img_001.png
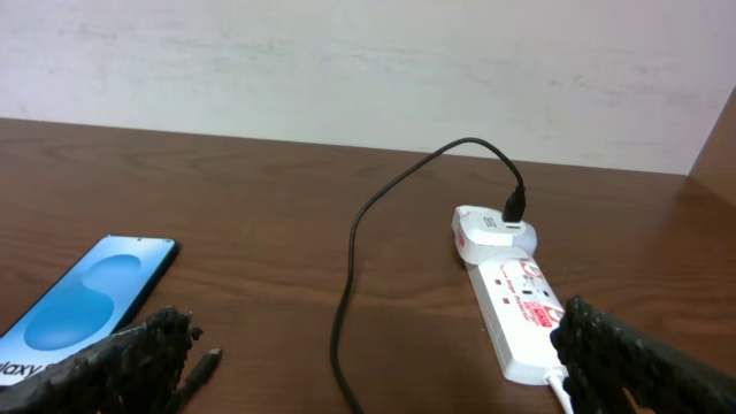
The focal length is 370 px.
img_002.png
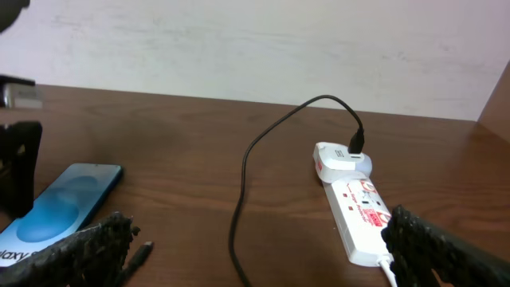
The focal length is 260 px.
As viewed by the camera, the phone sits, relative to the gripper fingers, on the left.
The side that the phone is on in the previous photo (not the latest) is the left.
